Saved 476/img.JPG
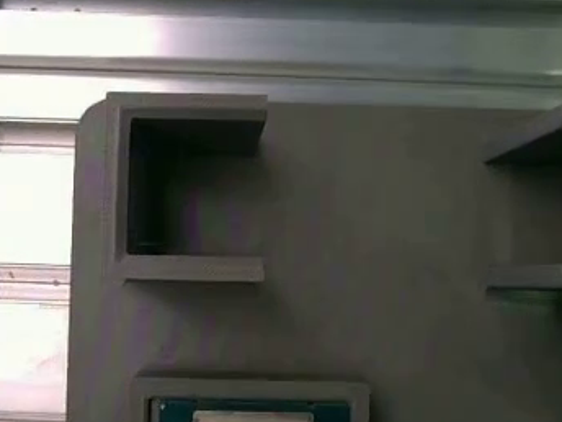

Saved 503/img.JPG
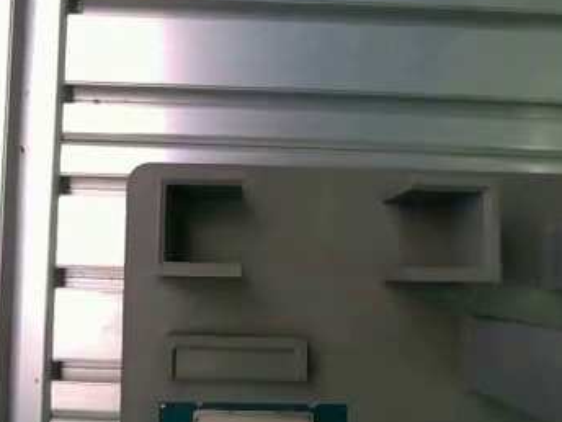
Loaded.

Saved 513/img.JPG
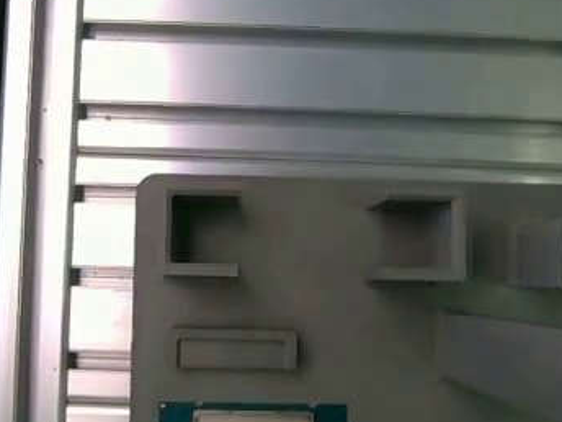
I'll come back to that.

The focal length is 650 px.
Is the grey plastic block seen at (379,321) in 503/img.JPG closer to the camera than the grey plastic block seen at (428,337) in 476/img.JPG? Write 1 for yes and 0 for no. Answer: 0
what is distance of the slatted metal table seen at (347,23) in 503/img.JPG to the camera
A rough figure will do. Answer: Around 29 centimeters.
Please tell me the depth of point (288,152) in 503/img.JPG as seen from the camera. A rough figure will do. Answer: Around 29 centimeters.
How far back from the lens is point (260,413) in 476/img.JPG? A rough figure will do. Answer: Around 15 centimeters.
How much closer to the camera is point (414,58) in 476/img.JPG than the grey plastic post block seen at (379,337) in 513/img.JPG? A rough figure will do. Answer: 12 centimeters.
